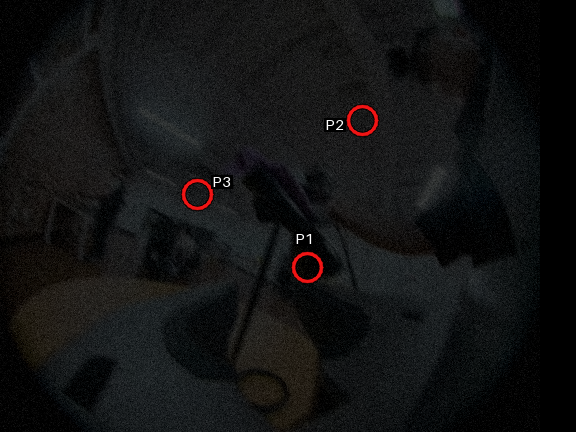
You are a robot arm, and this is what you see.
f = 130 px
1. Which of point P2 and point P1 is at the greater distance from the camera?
Point P2
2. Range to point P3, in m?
~4.58 m
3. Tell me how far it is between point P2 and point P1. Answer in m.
~2.15 m
